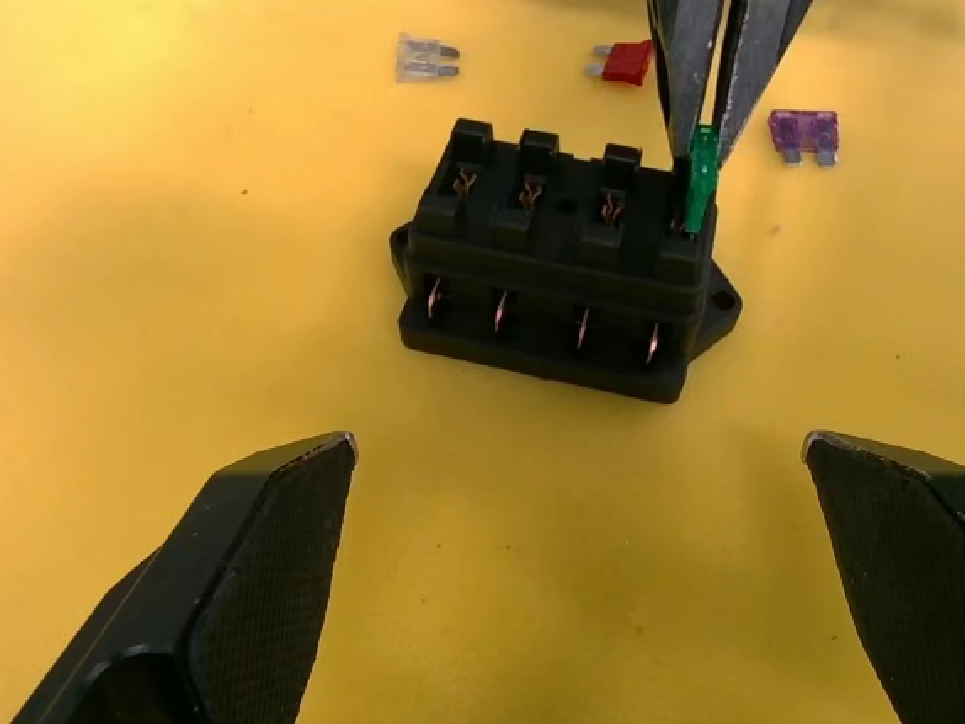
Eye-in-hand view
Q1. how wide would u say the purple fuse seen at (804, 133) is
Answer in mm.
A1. It's about 20 millimetres across.

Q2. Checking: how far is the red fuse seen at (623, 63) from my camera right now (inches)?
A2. Approximately 8.2 inches.

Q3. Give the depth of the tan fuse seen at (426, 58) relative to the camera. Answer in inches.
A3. Approximately 8.3 inches.

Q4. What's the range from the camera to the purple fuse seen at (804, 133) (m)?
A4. The depth is 0.193 metres.

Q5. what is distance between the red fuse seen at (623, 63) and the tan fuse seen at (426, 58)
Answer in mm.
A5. Somewhere around 63 millimetres.

